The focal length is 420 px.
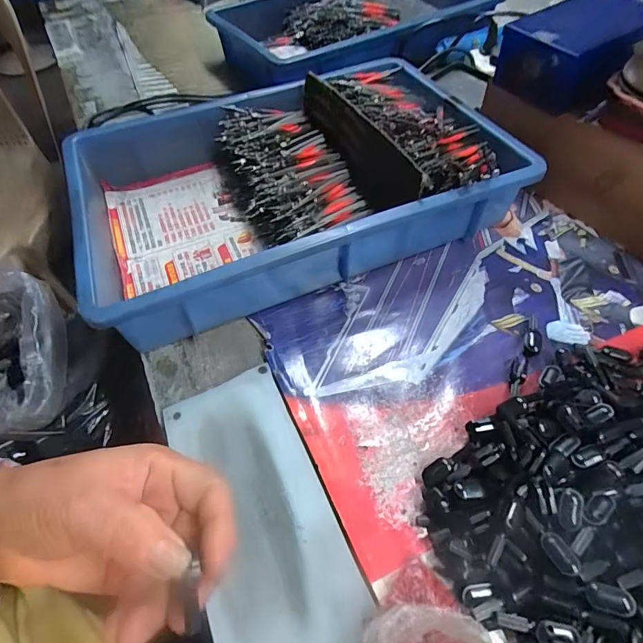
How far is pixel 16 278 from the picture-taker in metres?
0.455

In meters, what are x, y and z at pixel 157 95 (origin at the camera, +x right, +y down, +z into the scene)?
(-0.276, -0.380, 0.689)

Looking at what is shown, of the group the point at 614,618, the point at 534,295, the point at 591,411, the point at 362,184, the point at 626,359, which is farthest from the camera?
the point at 362,184

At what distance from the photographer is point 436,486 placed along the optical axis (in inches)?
11.90

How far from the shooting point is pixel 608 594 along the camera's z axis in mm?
244

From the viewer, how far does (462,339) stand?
1.264 feet

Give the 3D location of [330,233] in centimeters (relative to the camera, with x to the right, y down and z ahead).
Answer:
(0.8, -7.5, 35.5)

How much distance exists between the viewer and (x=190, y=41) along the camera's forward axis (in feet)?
2.872

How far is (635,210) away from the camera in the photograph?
0.423m

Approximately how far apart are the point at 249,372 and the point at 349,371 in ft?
0.283

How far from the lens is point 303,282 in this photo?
395 mm

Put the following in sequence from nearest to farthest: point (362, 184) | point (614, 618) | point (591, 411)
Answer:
point (614, 618) → point (591, 411) → point (362, 184)

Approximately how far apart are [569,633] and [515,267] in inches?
11.89

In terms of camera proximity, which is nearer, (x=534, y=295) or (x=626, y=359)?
(x=626, y=359)

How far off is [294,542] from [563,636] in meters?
0.158

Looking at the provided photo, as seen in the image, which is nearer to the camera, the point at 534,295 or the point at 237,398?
the point at 237,398

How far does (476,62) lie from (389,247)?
43.6 cm

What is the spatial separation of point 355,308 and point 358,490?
0.541 ft

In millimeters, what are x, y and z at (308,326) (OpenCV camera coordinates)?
(-12, 4, 397)

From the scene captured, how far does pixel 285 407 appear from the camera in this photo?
1.124 ft

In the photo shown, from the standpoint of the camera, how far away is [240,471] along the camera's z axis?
0.314 meters

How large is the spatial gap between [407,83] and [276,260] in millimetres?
355

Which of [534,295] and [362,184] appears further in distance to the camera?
[362,184]
